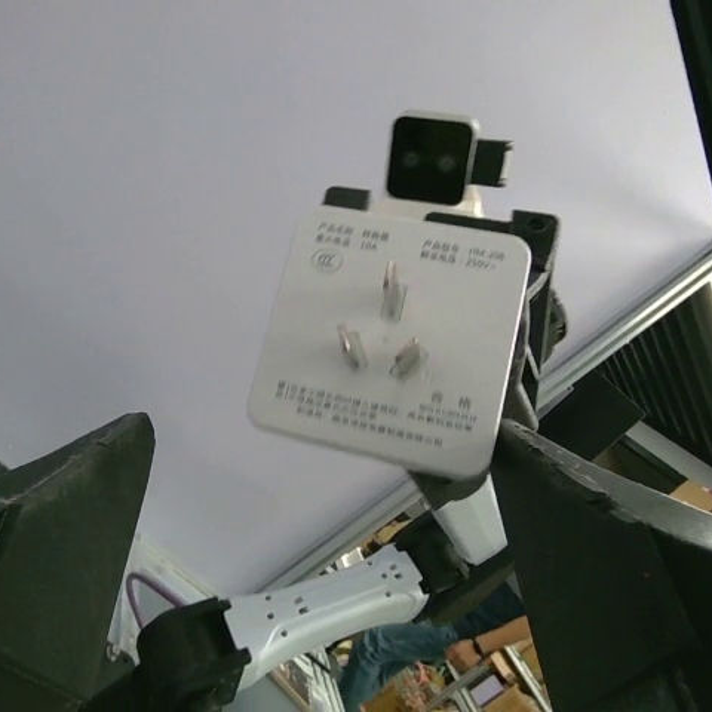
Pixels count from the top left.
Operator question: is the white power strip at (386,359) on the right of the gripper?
Yes

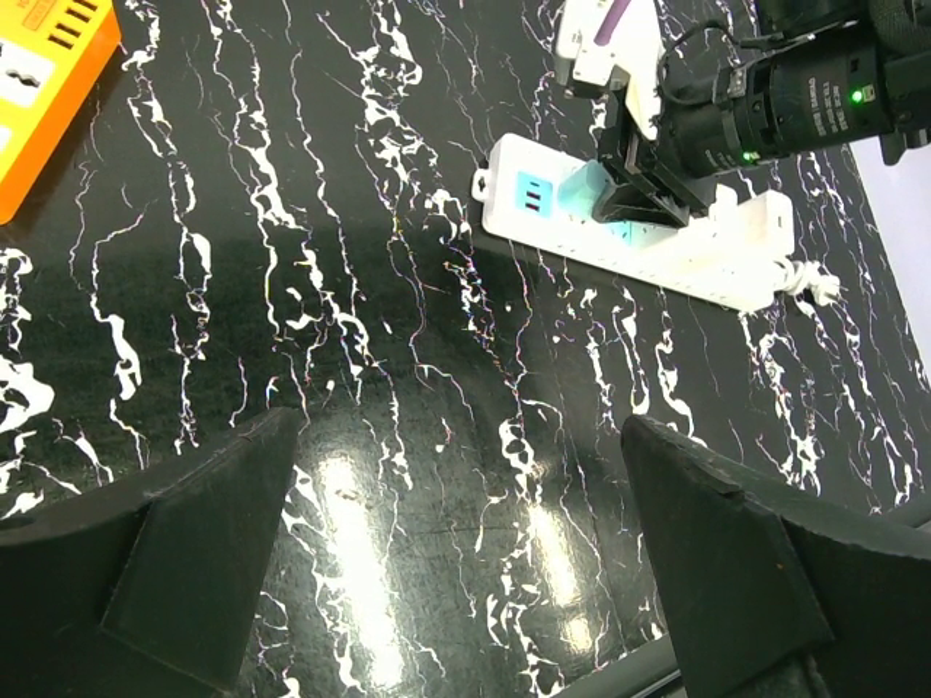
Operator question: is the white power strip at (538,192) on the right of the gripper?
Yes

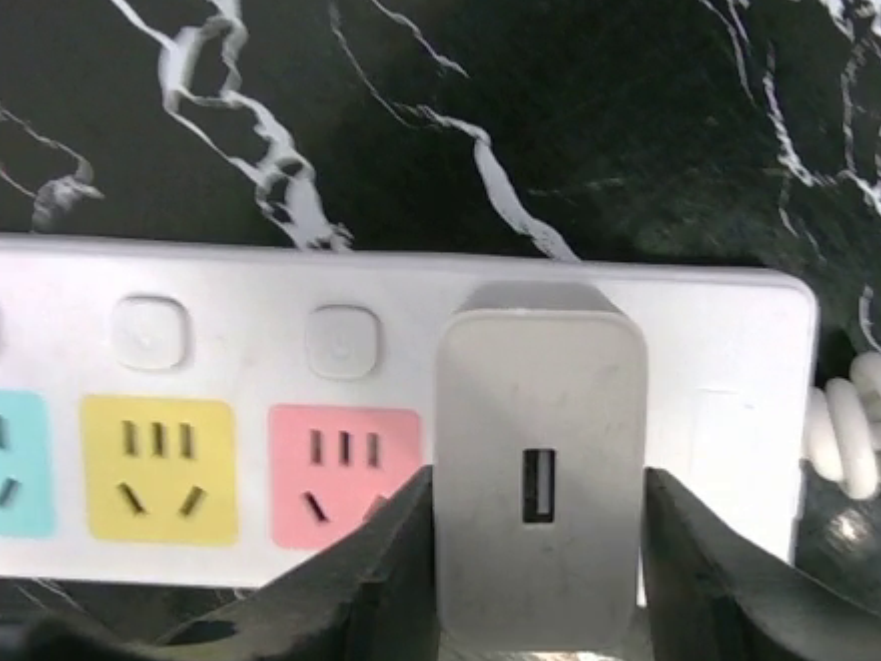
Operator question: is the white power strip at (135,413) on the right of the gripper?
No

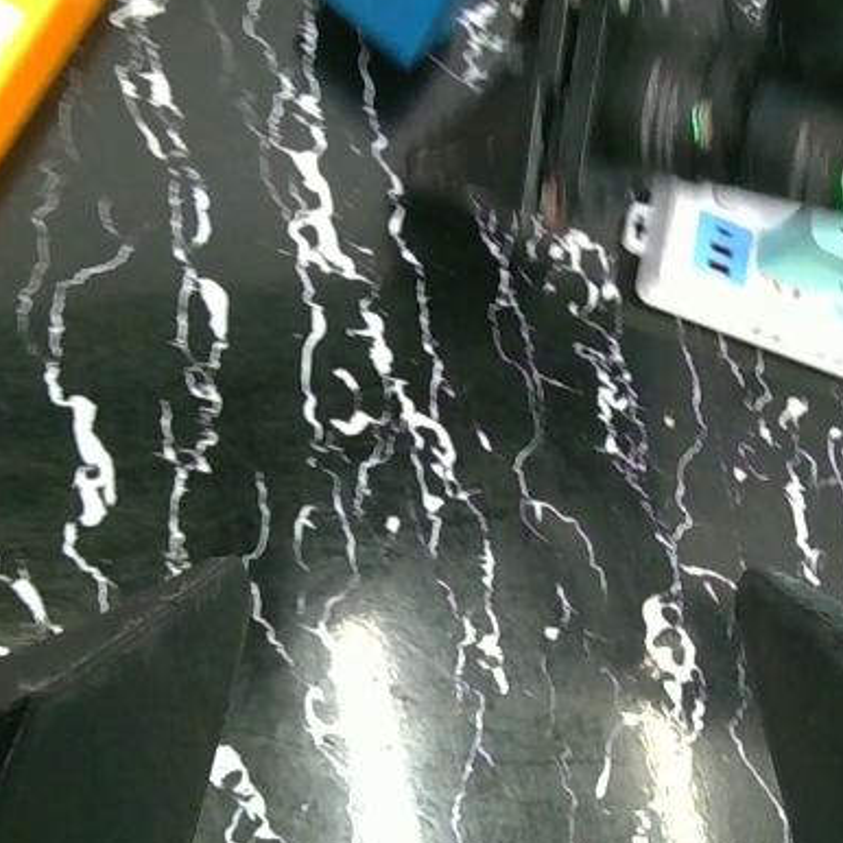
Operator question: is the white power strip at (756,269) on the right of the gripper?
Yes

